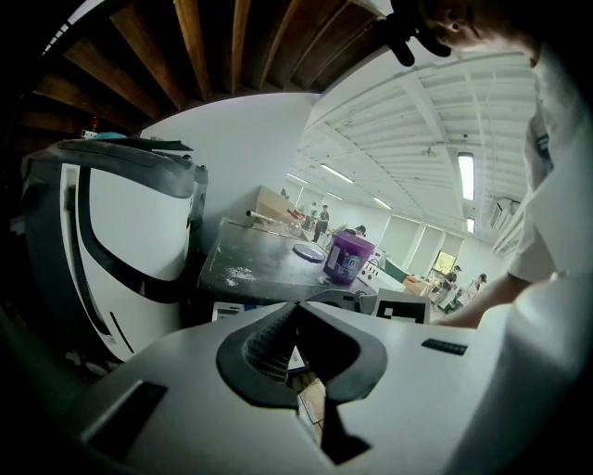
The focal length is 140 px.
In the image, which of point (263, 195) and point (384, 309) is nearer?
point (384, 309)

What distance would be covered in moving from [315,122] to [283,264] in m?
2.321

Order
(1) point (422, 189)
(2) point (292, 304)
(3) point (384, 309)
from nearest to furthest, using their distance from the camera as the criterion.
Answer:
(2) point (292, 304), (3) point (384, 309), (1) point (422, 189)

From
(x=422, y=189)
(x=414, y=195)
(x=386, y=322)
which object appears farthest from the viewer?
(x=414, y=195)

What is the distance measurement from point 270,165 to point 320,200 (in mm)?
4899

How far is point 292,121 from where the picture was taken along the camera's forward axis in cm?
137.4

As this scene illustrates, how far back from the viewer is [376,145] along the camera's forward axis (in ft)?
6.856

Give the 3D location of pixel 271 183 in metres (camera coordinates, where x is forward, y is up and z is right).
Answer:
(1.579, 0.595, -0.274)

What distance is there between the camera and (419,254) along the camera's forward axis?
3.783 metres

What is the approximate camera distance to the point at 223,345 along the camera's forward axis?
0.165 ft

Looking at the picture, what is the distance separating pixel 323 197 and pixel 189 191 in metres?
6.152

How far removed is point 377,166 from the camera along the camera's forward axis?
8.990ft

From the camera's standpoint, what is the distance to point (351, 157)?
9.445 ft

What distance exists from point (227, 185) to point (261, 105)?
0.949m

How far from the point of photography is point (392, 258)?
4583mm

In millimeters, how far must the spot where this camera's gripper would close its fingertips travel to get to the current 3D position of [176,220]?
469

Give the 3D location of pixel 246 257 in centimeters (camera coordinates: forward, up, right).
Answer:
(41.1, -7.2, -14.7)

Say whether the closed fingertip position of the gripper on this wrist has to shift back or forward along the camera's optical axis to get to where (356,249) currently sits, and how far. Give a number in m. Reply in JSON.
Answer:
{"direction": "forward", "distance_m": 0.338}

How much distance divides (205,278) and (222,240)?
0.223m

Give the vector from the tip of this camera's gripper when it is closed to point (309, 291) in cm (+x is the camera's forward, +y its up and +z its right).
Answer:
(24.7, -10.1, 3.3)

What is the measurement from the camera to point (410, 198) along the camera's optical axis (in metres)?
3.489

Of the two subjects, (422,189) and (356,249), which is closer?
(356,249)

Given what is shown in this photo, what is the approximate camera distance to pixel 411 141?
1.515 metres

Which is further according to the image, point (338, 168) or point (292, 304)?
point (338, 168)

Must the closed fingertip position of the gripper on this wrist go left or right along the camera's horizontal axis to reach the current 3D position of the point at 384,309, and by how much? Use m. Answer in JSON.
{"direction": "right", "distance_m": 0.090}

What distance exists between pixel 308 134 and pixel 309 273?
121.05 inches

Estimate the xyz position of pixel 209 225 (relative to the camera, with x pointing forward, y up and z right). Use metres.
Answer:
(1.431, 0.090, -0.944)
